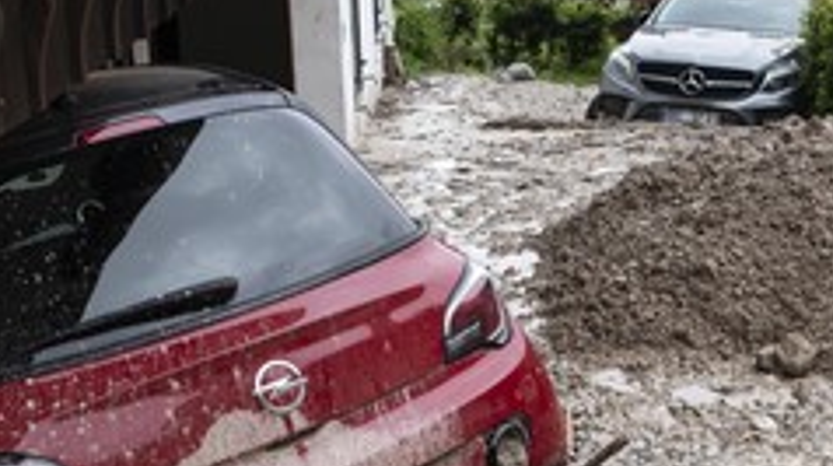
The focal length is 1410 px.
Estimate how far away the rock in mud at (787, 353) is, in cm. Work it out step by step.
Edges: (753, 356), (819, 356)
Real span ~ 29.7 cm
Apparent span = 819 - 753 = 66 px
Depth = focal length * real span / apparent span = 1410 * 29.7 / 66 = 634.5 cm
